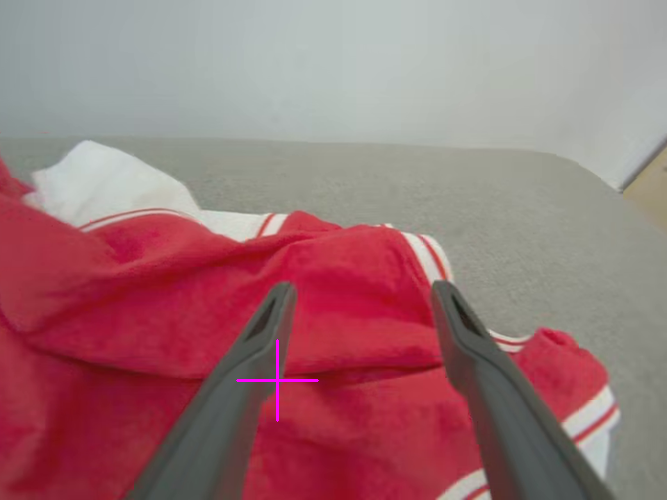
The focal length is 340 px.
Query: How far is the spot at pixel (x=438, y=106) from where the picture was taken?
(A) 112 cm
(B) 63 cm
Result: (B) 63 cm
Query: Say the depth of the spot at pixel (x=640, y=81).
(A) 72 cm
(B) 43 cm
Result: (A) 72 cm
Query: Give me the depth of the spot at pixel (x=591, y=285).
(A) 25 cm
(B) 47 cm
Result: (A) 25 cm
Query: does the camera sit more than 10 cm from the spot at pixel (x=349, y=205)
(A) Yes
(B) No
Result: (A) Yes
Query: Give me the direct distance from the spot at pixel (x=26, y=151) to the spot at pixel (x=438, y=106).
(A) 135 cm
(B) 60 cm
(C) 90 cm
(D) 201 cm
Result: (B) 60 cm
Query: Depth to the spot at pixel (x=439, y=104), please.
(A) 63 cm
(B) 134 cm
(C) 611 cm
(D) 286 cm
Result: (A) 63 cm
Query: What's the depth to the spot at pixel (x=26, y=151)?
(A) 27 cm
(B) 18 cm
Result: (A) 27 cm
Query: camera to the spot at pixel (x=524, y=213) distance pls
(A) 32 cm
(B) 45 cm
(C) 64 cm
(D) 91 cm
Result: (A) 32 cm
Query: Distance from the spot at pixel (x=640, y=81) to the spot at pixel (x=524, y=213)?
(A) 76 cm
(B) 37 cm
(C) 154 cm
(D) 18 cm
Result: (A) 76 cm
